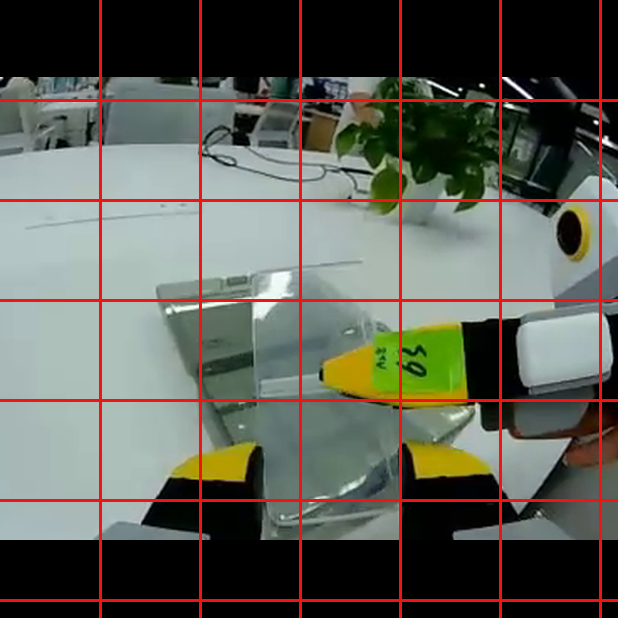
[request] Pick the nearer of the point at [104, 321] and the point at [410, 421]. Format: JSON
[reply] {"value": "point at [410, 421]"}
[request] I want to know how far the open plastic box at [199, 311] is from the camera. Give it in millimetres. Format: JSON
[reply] {"value_mm": 286}
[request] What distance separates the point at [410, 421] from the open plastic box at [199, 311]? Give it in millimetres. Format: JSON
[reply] {"value_mm": 186}
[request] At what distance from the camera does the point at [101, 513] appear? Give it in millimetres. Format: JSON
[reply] {"value_mm": 153}
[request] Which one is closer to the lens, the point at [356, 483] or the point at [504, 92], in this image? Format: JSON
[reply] {"value": "point at [356, 483]"}
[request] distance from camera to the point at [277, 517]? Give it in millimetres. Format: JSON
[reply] {"value_mm": 145}
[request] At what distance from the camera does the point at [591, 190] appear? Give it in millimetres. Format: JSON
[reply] {"value_mm": 117}
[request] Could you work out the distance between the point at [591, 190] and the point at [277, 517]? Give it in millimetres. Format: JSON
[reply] {"value_mm": 210}
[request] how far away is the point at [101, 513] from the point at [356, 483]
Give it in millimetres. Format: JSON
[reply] {"value_mm": 148}
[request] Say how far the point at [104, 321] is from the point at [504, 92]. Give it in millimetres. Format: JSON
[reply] {"value_mm": 6216}
